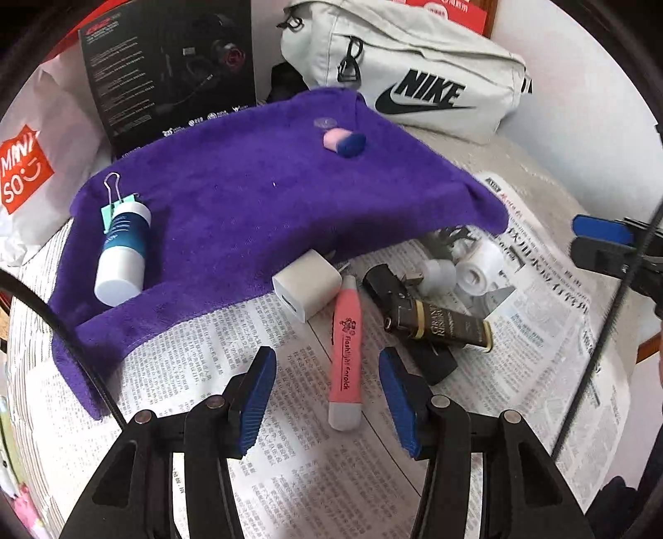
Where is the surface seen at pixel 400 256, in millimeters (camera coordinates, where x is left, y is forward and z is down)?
(-52, 175, -22)

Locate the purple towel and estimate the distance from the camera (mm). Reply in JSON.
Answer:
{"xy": [257, 199], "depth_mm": 190}

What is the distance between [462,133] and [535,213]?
0.158 metres

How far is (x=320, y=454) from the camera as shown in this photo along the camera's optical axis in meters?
0.110

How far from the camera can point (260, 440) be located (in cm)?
11.2

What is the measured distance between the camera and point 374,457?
11.0 cm

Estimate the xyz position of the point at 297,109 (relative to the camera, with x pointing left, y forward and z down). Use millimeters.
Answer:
(35, 242, -207)

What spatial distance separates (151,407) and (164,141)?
25.3 centimetres

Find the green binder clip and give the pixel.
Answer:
(109, 209)

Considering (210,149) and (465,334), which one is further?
(210,149)

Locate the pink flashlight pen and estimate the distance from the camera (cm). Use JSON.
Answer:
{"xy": [346, 353], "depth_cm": 12.7}

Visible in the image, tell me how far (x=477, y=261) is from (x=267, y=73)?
16.77 inches

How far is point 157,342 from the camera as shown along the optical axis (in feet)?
0.439

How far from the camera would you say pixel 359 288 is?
6.30 inches

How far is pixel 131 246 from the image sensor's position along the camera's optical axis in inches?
5.14

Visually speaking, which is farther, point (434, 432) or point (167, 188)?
point (167, 188)

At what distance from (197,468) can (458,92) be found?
40.3 centimetres

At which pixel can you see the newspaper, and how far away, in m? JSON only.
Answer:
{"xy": [232, 332], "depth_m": 0.141}

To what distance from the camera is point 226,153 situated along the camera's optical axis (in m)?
0.225

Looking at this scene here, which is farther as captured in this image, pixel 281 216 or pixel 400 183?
pixel 400 183

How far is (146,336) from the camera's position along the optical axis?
0.128m
